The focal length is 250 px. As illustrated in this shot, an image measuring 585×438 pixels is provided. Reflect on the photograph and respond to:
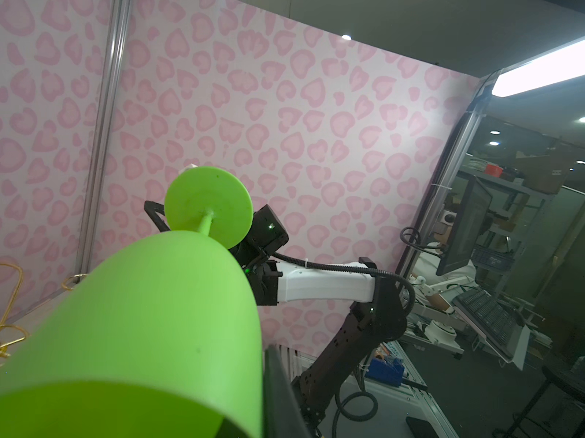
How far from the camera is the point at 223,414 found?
49mm

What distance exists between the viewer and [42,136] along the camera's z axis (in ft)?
1.718

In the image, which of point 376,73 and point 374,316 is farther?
point 376,73

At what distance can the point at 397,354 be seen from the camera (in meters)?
1.059

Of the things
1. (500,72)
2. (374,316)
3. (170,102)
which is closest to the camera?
(374,316)

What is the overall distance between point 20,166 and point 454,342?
1787 mm

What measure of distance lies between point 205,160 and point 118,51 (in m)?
0.373

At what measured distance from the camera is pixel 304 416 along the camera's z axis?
512 millimetres

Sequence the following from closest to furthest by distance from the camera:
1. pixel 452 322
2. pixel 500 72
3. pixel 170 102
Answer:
1. pixel 500 72
2. pixel 170 102
3. pixel 452 322

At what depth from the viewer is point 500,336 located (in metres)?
0.659

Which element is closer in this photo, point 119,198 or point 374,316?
point 374,316

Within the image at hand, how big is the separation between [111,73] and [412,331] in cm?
159.7

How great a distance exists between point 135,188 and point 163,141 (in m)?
0.177

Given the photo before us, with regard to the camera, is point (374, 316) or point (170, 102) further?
point (170, 102)

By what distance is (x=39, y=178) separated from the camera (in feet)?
1.782

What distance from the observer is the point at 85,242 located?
2.449 feet

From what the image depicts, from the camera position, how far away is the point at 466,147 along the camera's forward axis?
744 millimetres

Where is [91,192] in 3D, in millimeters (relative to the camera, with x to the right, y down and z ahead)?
(-649, -80, 714)

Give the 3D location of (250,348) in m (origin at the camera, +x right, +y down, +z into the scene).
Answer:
(-0.012, 0.034, 0.068)

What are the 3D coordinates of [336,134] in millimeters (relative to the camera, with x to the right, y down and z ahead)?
(125, -239, 768)

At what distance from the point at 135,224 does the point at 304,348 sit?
71.7 cm

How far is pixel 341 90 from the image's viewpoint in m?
0.743

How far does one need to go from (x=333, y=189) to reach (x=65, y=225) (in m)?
0.832
